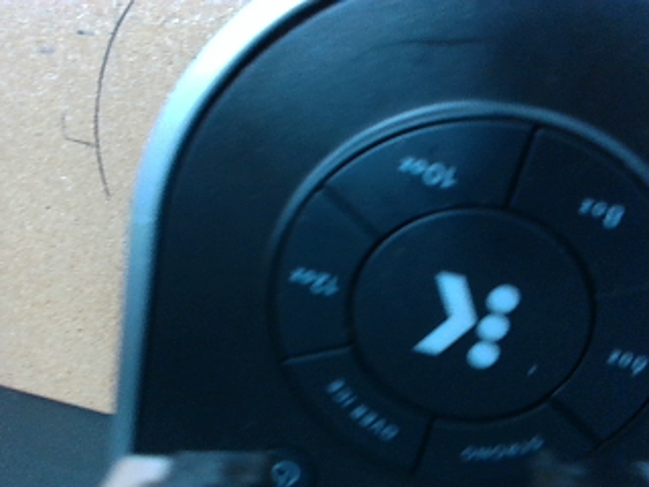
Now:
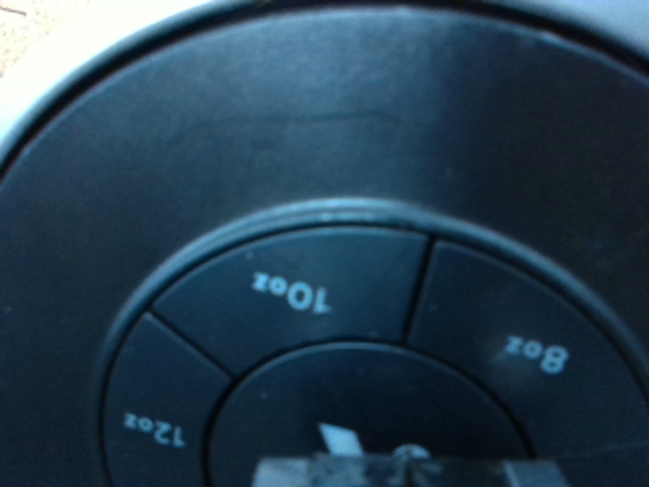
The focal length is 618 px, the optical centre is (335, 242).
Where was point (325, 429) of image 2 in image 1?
[446, 276]
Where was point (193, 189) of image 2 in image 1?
[365, 95]
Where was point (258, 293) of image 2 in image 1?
[406, 172]
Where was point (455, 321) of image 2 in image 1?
[549, 189]
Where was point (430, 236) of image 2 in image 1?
[534, 126]
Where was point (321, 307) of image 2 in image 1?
[449, 182]
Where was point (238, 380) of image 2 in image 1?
[382, 239]
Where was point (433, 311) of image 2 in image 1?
[533, 182]
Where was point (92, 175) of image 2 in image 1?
[292, 86]
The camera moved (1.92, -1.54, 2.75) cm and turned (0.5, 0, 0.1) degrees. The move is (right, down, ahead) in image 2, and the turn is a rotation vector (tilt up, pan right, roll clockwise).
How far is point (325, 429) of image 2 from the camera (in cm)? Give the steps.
Same point in image 1: (446, 276)
Lens distortion: small
With the camera's turn undone = (446, 276) rotated by (-0.5, 0, -0.1) degrees = (446, 281)
Shift in y = 281 - 429 = -148 px
Pixels from centre = 281 - 242 = 39 px
Depth = (focal length * move down - pixels from centre * move ahead) / shift = (618 * (-1.54) - 39 * 2.75) / (-148) = (-951.72 - 107.25) / (-148) = -1058.97 / (-148) = 7.2 cm
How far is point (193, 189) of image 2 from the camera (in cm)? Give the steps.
Same point in image 1: (365, 95)
Lens distortion: small
With the camera's turn undone = (365, 95) rotated by (-0.5, 0, -0.1) degrees = (365, 101)
Shift in x = 365 - 193 = 172 px
Pixels from centre = 365 - 335 = 30 px
Depth = (focal length * move right - pixels from centre * move ahead) / shift = (618 * 1.92 - 30 * 2.75) / 172 = (1186.56 - 82.5) / 172 = 1104.06 / 172 = 6.4 cm
